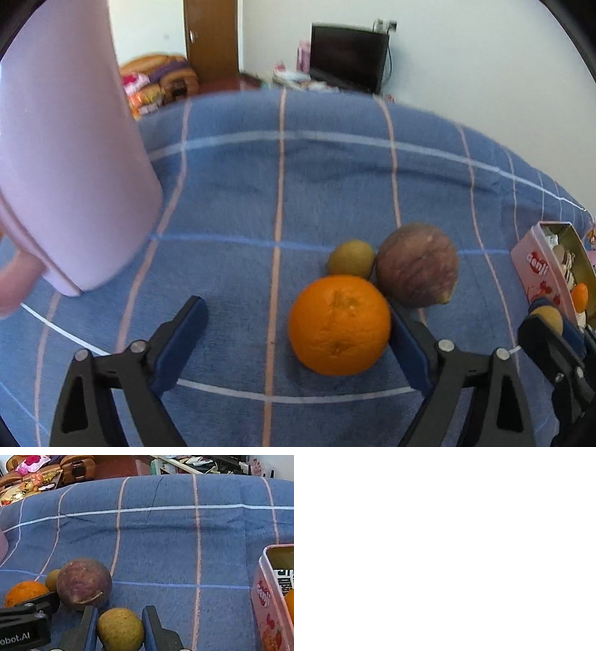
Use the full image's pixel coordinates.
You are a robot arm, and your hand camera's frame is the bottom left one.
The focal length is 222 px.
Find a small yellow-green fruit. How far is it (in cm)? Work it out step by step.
Location: (121, 632)
Endpoints: (99, 638), (143, 626)
Size in the image = √((143 - 99)² + (638 - 626)²) = 46 px
Physical size ≈ 2.2 cm
Depth = focal length × physical size / size in the image = 222 × 2.2 / 46 = 10.6 cm
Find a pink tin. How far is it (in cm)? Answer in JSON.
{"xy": [265, 617], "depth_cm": 13.2}
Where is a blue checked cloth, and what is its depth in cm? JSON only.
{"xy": [187, 538], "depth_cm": 22.6}
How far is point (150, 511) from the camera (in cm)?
24.5
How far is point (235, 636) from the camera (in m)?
0.145
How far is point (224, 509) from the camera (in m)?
0.215
